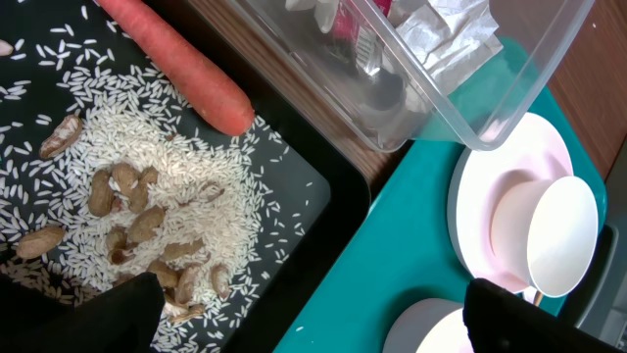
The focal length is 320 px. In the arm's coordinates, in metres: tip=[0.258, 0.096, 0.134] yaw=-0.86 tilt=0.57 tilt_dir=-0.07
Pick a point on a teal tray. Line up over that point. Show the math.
Teal tray: at (397, 269)
Where the gripper would land: (230, 214)
Gap right in the image ≈ 0.148 m
Gap up in the image ≈ -0.060 m
Image right, in the arm's axes = (cos(yaw), sin(yaw)) = (cos(-0.86), sin(-0.86)) = (0.652, -0.758)
Image up, in the arm's axes = (-sin(yaw), cos(yaw)) = (0.758, 0.652)
Move = gap right × image right + gap up × image up = 0.148 × (0.652, -0.758) + (-0.060) × (0.758, 0.652) = (0.051, -0.151) m
Target = tip + move = (0.258, 0.096) + (0.051, -0.151) = (0.309, -0.055) m
Distance to move = √(0.051² + (-0.151)²) = 0.159 m
Lined up to begin with (within 0.02 m)? 0.159 ≥ 0.02, so no
